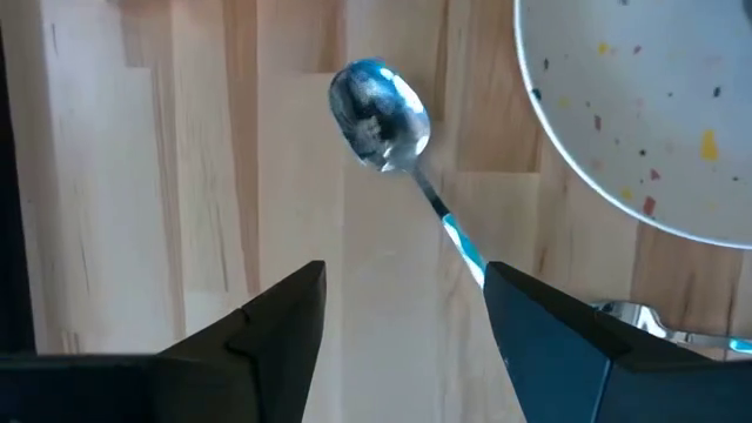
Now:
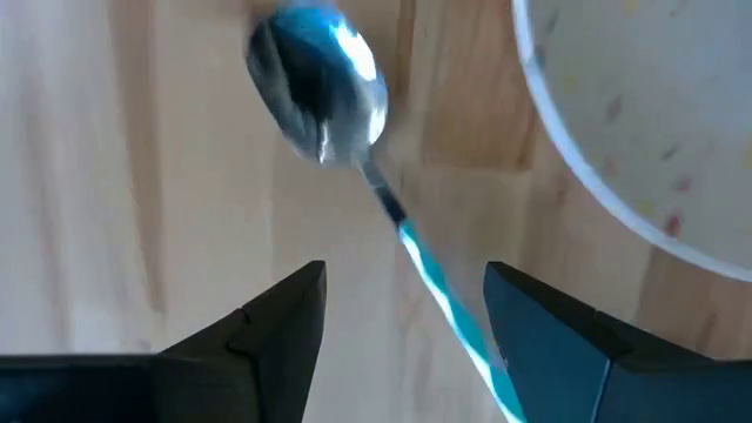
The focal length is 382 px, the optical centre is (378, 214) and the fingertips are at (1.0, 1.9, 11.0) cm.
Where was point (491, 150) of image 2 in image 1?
[508, 158]
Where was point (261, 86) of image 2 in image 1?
[339, 119]
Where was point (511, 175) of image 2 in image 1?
[524, 176]
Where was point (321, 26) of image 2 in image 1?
[377, 75]
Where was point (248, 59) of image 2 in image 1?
[330, 101]
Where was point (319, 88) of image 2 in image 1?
[380, 118]
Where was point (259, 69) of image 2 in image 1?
[337, 107]
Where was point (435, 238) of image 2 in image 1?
[472, 226]
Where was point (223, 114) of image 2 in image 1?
[308, 141]
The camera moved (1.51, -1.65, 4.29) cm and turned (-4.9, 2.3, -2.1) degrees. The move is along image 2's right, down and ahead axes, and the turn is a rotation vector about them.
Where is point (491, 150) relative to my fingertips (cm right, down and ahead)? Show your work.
Same point in image 1: (508, 158)
Lens distortion: small
Corrected for the turn = (508, 158) rotated by (4.9, -2.3, 2.1) degrees = (496, 130)
Shift in y = 130 - 150 = -20 px
Pixels from centre = 130 - 214 = -84 px
Depth = (focal length · move down - pixels from centre · move ahead) / shift = (382 · (-1.65) - (-84) · 4.29) / (-20) = (-630.3 - (-360.36)) / (-20) = -269.94 / (-20) = 13.5 cm
Right of the camera = (x - centre x) · depth / focal length = (491 - 378) · 13.5 / 382 = 4.0 cm
Down from the camera = (y - centre y) · depth / focal length = (150 - 214) · 13.5 / 382 = -2.3 cm
Offset = (right, down, depth) - fingertips = (4.0, -2.3, 13.5) - (1.0, 1.9, 11.0) = (3.0, -4.2, 2.5) cm
Between the fingers? no
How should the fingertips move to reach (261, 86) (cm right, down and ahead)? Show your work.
Same point in image 1: (339, 119)
Lens distortion: small
Corrected for the turn = (339, 119) rotated by (4.9, -2.3, 2.1) degrees = (326, 81)
Shift in x = 326 - 261 = 65 px
Pixels from centre = 326 - 378 = -52 px
Depth = (focal length · move right - pixels from centre · move ahead) / shift = (382 · 1.51 - (-52) · 4.29) / 65 = (576.82 - (-223.08)) / 65 = 799.9 / 65 = 12.3 cm
Right of the camera = (x - centre x) · depth / focal length = (261 - 378) · 12.3 / 382 = -3.8 cm
Down from the camera = (y - centre y) · depth / focal length = (86 - 214) · 12.3 / 382 = -4.1 cm
Offset = (right, down, depth) - fingertips = (-3.8, -4.1, 12.3) - (1.0, 1.9, 11.0) = (-4.8, -6.0, 1.3) cm
Between the fingers? no
